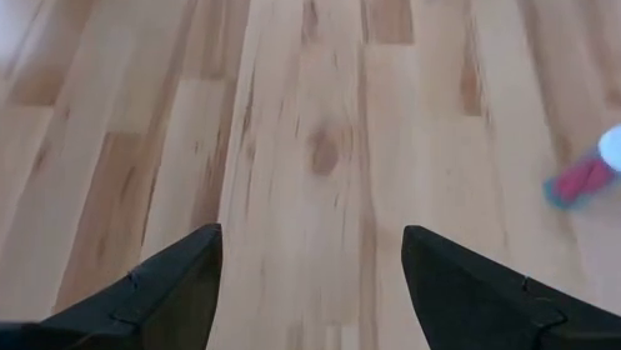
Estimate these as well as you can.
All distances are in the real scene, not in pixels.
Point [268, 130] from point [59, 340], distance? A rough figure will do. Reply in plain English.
About 0.25 meters, straight-line.
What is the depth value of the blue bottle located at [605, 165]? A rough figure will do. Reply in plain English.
It's roughly 0.22 meters from the lens.
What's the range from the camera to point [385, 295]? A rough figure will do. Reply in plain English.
I'd estimate 0.24 meters.
